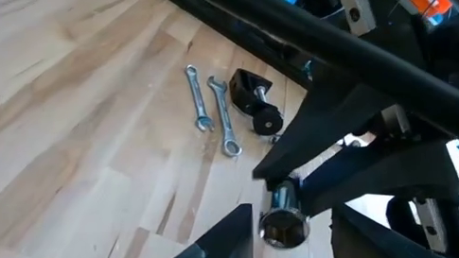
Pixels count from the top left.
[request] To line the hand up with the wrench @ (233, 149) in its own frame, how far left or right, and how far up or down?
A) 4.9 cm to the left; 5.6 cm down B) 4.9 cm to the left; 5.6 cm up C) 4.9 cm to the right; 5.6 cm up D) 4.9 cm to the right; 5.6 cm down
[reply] A
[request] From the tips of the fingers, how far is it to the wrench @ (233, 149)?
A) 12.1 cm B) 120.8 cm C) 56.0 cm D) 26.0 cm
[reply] D
